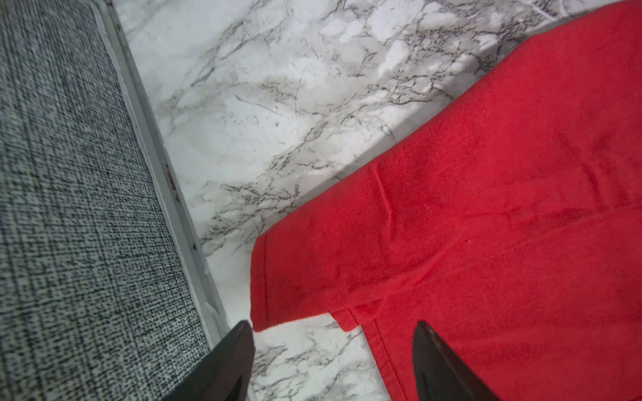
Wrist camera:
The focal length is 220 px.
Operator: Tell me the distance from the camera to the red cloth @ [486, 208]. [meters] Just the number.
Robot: 0.18
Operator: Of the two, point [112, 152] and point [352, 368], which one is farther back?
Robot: point [112, 152]
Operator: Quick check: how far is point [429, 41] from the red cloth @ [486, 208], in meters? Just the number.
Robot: 0.16
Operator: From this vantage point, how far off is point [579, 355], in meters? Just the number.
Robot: 0.18
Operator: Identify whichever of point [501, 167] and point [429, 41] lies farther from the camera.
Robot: point [429, 41]
